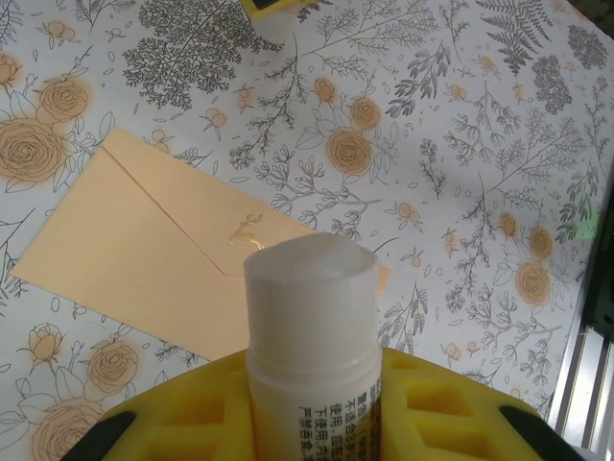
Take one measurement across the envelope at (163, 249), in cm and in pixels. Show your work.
Real size ≈ 10.9 cm
Endpoints: (125, 323), (203, 172)
Size in pixels = √((203 - 125)² + (323 - 172)²) = 170 px
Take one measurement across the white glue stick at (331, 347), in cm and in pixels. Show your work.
Real size ≈ 2.3 cm
Endpoints: (247, 349), (380, 346)
Size in pixels = √((380 - 247)² + (349 - 346)²) = 133 px
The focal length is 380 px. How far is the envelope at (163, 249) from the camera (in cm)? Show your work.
Depth = focal length · real size / size in pixels = 380 · 10.9 / 170 = 24.4 cm
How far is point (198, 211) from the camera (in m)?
0.252
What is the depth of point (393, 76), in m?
0.332
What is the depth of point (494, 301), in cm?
31.4
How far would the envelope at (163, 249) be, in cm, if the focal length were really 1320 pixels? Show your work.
Depth = focal length · real size / size in pixels = 1320 · 10.9 / 170 = 84.6 cm
